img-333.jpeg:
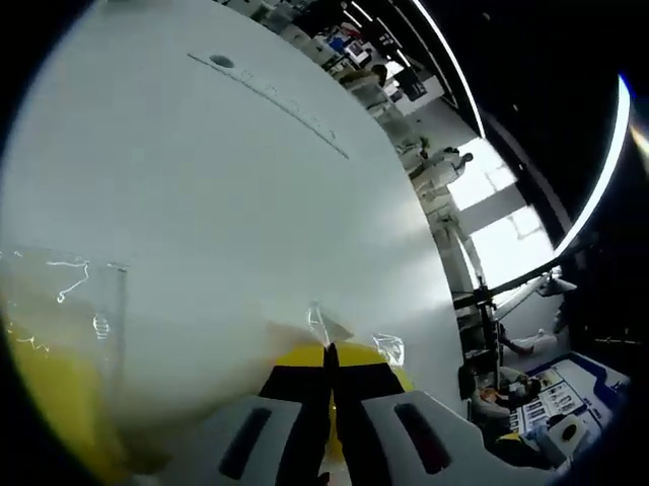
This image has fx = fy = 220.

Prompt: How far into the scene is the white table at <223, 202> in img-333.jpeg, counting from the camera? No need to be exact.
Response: 126 mm

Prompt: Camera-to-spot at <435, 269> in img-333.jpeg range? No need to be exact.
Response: 487 mm

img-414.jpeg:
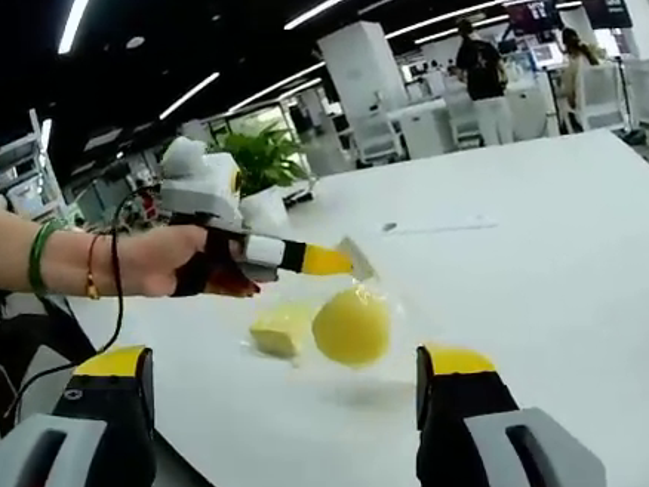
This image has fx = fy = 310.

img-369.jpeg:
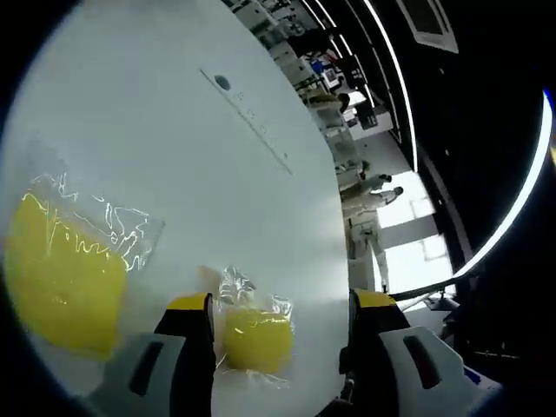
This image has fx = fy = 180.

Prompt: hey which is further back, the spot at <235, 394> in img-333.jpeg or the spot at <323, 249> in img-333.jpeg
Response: the spot at <323, 249> in img-333.jpeg

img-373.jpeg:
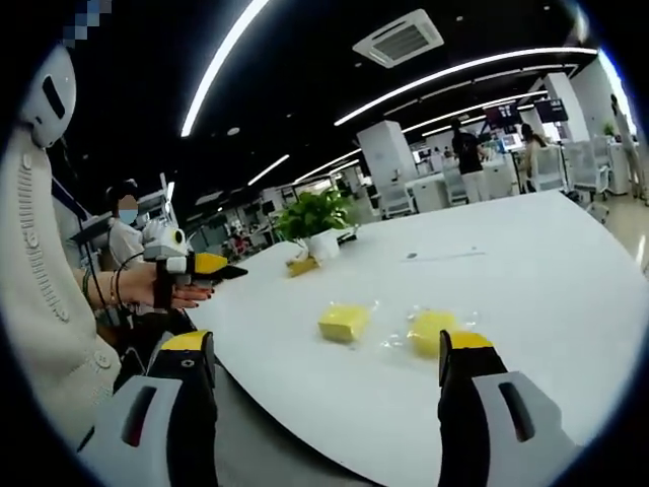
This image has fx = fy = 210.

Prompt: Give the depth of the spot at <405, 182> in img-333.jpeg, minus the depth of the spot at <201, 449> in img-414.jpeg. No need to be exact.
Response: 366 mm

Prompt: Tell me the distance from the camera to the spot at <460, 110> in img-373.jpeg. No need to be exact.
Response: 4516 mm

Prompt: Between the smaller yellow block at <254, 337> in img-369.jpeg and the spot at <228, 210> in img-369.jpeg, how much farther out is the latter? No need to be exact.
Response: 75 mm

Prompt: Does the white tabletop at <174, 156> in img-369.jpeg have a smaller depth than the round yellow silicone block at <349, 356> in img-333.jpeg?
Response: no

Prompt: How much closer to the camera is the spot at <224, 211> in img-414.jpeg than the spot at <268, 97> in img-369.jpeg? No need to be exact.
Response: 162 mm

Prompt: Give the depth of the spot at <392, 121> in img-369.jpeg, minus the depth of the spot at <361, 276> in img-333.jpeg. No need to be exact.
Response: 4855 mm

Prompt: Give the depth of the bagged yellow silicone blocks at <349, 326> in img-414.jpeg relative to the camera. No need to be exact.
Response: 285 mm

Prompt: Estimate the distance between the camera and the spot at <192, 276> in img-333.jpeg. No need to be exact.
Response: 94 mm

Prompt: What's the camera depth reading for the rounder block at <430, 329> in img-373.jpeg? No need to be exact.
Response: 281 mm

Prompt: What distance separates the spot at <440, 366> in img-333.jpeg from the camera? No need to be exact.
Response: 297 mm

